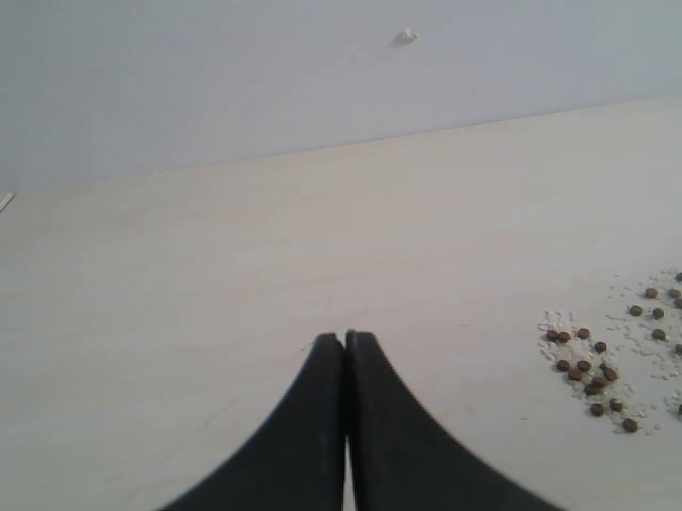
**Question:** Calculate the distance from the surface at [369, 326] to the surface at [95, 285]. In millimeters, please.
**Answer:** Looks like 264 mm.

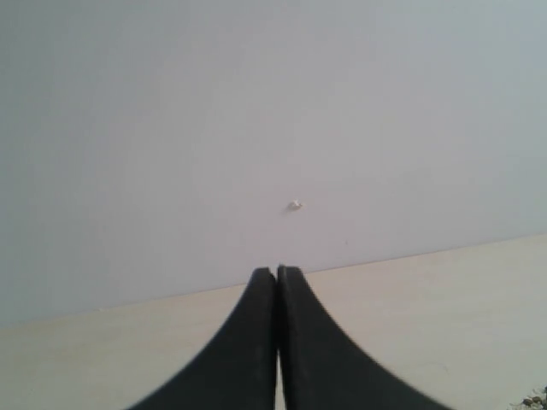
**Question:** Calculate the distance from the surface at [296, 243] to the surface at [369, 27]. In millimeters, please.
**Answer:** Looks like 375 mm.

